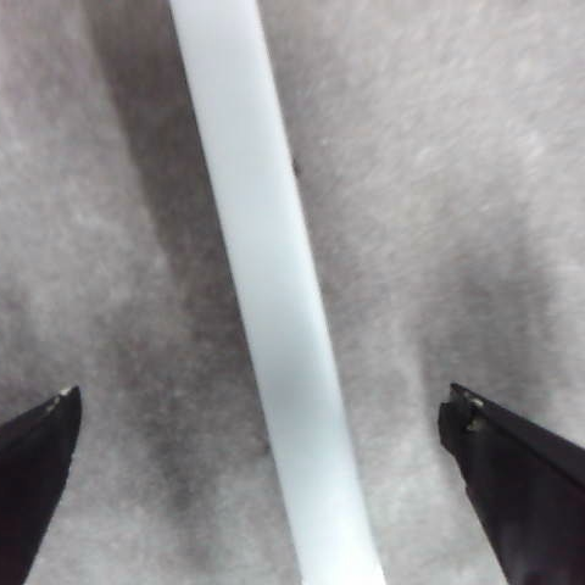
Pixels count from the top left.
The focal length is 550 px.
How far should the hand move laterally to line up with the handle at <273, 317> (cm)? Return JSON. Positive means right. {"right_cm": 0.2}
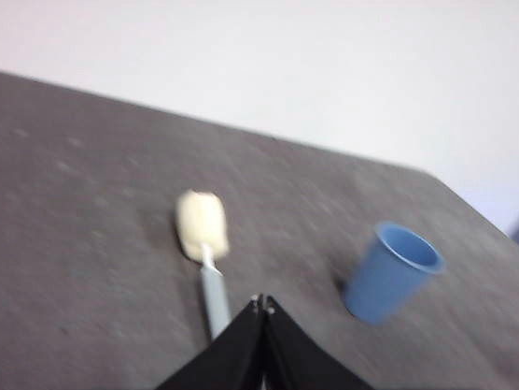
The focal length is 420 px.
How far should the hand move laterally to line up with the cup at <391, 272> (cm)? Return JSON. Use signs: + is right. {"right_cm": 14.2}
